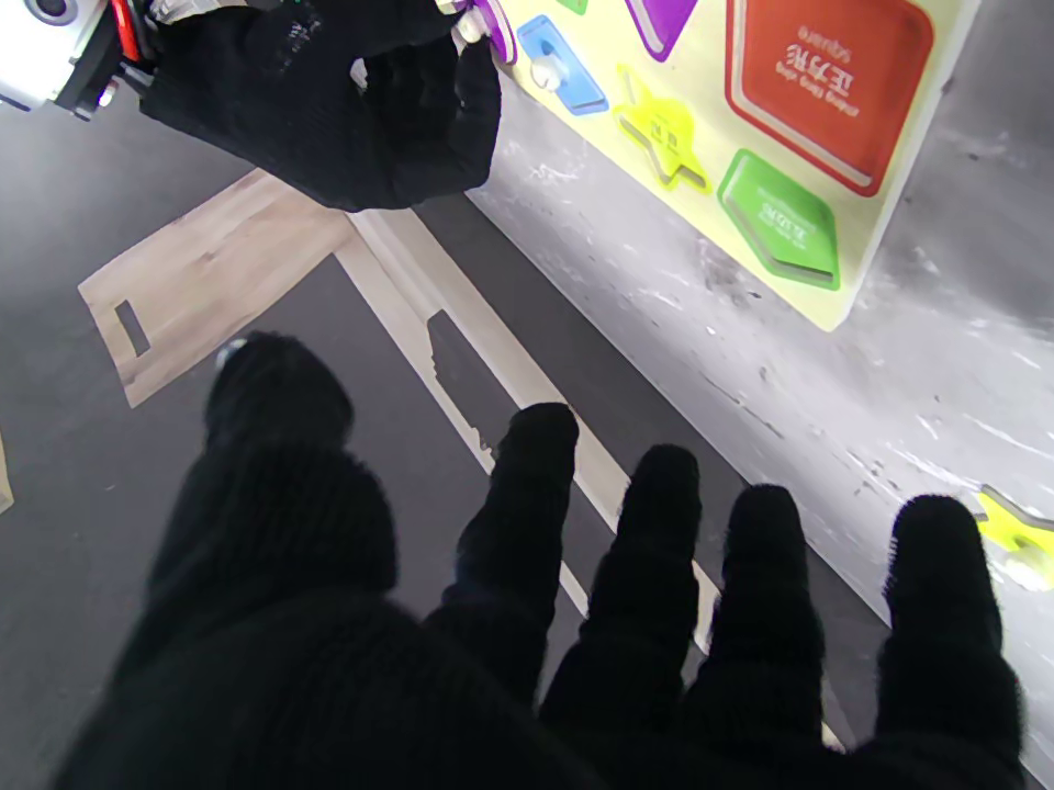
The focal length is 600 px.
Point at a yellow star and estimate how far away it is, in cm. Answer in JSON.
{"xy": [657, 122], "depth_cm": 19.2}
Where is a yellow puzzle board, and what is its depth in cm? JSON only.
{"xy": [665, 80], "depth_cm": 17.3}
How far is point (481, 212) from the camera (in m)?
0.494
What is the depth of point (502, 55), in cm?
24.7
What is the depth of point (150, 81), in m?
0.224
